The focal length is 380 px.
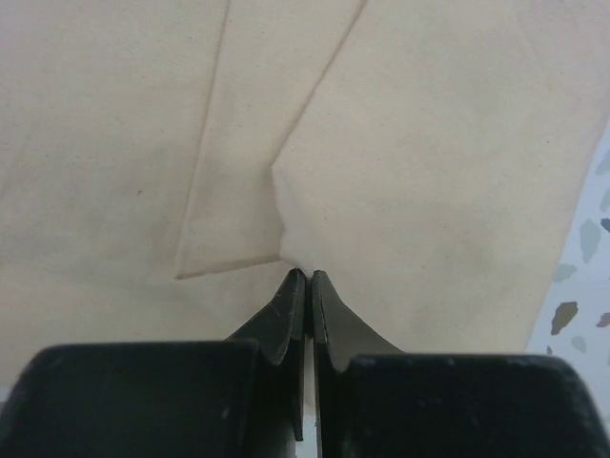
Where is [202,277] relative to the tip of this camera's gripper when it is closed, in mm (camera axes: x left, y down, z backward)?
(51, 2, -30)

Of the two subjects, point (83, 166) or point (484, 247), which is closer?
point (83, 166)

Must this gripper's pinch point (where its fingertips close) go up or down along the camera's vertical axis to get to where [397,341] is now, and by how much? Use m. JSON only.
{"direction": "down", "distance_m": 0.039}

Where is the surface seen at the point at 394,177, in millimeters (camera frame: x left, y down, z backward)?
(-42, -29, -192)

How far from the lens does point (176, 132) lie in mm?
169

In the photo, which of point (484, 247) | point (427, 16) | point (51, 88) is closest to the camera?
point (51, 88)

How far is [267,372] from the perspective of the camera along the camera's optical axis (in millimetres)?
44

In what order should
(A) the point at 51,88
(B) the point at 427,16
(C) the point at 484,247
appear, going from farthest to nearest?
(C) the point at 484,247
(B) the point at 427,16
(A) the point at 51,88

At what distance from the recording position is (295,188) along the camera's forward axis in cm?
18.2

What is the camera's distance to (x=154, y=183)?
0.170 metres

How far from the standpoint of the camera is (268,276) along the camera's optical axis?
0.604 ft

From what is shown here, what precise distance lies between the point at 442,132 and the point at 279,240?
0.102m

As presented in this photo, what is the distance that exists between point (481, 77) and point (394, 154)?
0.063m

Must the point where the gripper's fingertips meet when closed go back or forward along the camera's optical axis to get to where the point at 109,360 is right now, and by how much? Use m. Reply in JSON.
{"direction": "back", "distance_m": 0.116}

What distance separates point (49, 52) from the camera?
0.157 meters

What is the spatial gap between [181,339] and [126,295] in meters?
0.033

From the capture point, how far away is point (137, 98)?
0.542 ft

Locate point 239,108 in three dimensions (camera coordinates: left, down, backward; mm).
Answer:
(34, -59, -174)

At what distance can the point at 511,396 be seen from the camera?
0.031 metres

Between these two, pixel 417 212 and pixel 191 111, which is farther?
pixel 417 212

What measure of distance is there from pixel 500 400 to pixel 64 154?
0.187m

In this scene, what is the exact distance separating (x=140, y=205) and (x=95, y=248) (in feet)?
0.090

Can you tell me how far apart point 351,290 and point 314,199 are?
0.165 ft

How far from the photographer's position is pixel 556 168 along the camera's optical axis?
0.215 m

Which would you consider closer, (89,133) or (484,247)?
(89,133)

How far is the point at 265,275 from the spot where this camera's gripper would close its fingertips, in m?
0.041

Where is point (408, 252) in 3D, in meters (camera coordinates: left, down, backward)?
(-0.050, 0.009, -0.198)
